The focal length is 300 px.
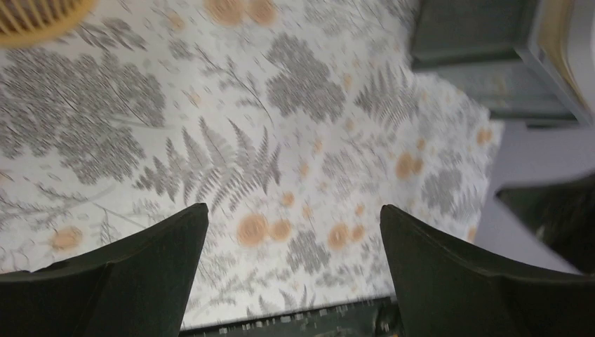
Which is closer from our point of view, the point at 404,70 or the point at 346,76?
the point at 346,76

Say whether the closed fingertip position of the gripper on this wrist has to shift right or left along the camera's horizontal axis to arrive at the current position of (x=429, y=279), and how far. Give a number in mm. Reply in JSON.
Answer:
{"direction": "right", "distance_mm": 44}

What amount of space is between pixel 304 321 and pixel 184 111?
333 mm

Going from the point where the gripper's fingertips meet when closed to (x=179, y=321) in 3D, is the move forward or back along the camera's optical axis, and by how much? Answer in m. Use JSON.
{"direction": "back", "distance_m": 0.033}

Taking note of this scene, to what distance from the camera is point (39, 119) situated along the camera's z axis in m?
0.222

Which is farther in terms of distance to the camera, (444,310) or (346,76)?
(346,76)

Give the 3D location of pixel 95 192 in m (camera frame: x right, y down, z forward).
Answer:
(-0.172, 0.018, 0.251)

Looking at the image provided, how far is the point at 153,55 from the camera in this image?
0.848 ft

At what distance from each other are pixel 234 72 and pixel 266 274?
0.794 ft

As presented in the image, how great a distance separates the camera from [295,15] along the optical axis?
1.095ft

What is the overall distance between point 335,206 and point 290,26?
0.239 metres

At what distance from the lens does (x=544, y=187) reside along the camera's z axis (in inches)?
9.26

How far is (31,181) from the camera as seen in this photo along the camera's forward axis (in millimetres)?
226

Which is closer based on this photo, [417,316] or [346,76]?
[417,316]

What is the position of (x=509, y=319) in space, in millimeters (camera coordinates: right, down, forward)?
(42, 30, 60)

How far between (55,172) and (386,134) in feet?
1.331

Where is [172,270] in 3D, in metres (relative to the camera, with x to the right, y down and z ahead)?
(-0.046, 0.036, 0.110)

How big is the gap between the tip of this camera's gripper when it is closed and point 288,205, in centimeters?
22.9

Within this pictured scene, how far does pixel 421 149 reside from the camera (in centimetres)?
53.1

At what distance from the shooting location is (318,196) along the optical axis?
15.90 inches

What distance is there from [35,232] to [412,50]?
494 millimetres

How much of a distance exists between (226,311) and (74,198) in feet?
0.668

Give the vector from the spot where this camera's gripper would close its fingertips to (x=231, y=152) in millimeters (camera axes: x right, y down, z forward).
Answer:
(-69, -40, 169)

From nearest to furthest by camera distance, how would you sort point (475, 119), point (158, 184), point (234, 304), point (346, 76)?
point (158, 184), point (234, 304), point (346, 76), point (475, 119)

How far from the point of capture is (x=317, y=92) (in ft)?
1.221

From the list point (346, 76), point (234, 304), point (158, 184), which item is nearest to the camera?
point (158, 184)

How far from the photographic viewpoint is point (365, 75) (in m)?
0.417
